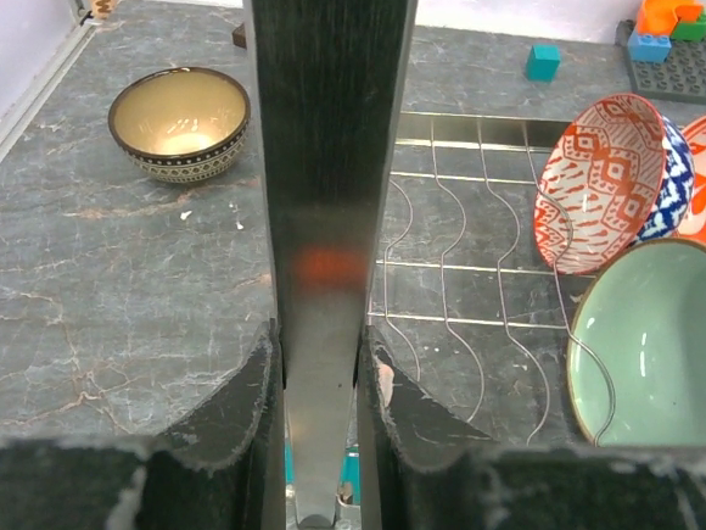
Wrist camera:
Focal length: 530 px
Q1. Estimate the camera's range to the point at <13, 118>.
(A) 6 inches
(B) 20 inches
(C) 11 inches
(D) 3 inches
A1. B

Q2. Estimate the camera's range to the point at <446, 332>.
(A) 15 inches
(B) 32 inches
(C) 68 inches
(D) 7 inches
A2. A

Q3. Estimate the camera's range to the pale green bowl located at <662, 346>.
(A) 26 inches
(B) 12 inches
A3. B

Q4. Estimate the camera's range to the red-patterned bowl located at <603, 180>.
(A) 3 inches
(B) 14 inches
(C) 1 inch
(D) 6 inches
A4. B

